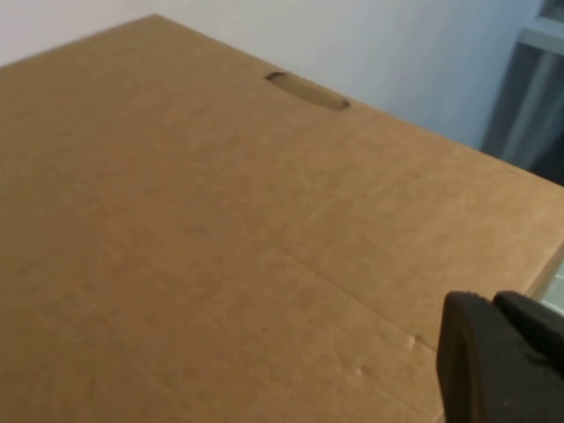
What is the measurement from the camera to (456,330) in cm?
10.3

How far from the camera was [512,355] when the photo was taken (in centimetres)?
8.7

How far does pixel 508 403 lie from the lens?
7.3cm

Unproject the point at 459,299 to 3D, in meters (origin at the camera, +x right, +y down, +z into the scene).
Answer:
(0.038, 0.017, 0.111)

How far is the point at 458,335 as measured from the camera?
0.332 feet

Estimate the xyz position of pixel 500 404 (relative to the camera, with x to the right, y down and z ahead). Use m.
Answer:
(0.030, 0.025, 0.072)

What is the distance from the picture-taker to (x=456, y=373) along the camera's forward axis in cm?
10.3

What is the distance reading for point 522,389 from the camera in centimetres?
7.6

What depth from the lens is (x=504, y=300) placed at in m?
0.11

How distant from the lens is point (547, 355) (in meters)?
0.09

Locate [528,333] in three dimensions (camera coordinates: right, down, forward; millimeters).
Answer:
(44, 20, 95)

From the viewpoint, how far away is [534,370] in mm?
82
